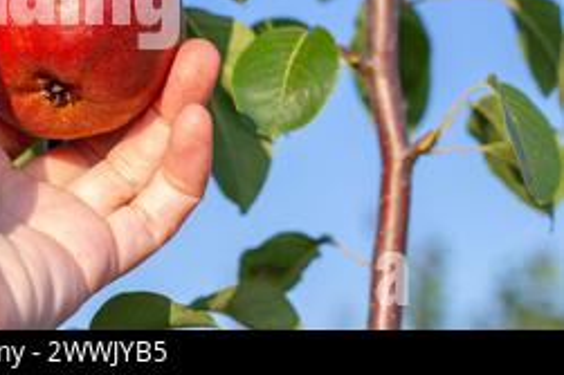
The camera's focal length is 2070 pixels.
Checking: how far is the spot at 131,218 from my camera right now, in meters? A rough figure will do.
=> 0.67
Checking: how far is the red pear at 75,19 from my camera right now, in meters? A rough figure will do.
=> 0.61
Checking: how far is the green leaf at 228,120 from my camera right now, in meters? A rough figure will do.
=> 0.73
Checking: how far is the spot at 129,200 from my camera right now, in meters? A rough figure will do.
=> 0.67
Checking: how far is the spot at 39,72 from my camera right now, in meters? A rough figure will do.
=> 0.62
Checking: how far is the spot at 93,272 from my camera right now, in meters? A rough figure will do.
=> 0.65
